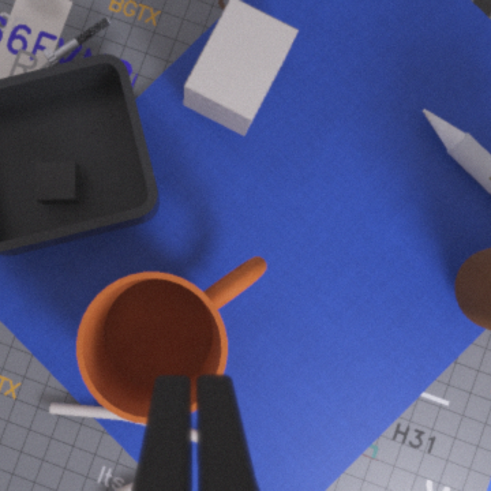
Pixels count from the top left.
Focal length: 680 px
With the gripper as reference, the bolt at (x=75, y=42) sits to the left.
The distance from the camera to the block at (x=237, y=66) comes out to 0.38 m.
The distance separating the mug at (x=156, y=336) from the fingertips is 0.29 m.
